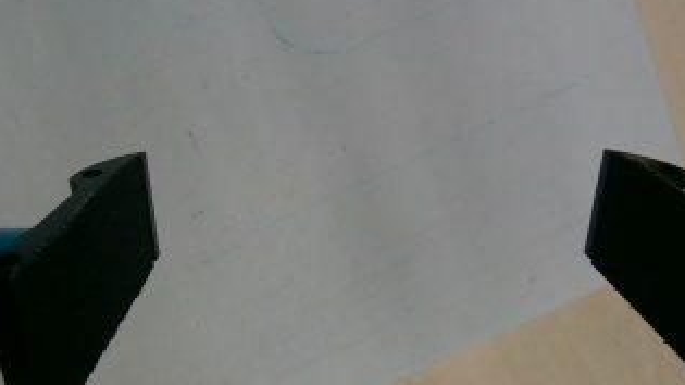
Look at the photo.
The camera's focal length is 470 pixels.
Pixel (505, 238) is 1.5cm above the table.
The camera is 27.7cm above the table.
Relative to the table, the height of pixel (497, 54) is 1.6cm.
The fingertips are 16.7cm off the table.
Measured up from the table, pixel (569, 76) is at 1.6cm.
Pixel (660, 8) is 0.0cm above the table.
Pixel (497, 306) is 1.5cm above the table.
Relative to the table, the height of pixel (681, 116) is 0.0cm.
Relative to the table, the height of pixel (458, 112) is 1.6cm.
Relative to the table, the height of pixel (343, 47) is 1.5cm.
